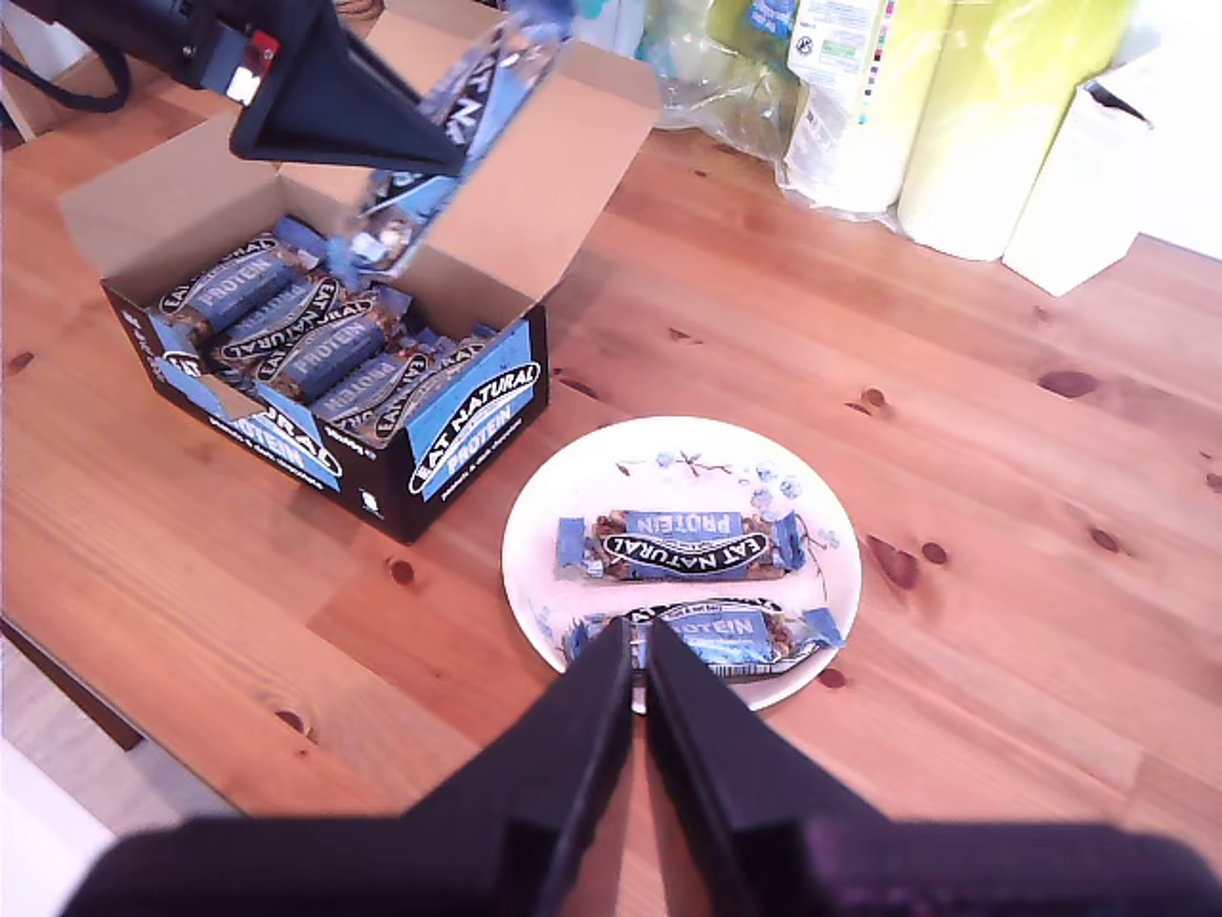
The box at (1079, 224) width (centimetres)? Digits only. 6.7
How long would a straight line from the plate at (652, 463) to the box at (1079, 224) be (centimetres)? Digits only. 38.1
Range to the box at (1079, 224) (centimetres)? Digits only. 64.2
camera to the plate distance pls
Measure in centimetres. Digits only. 53.5
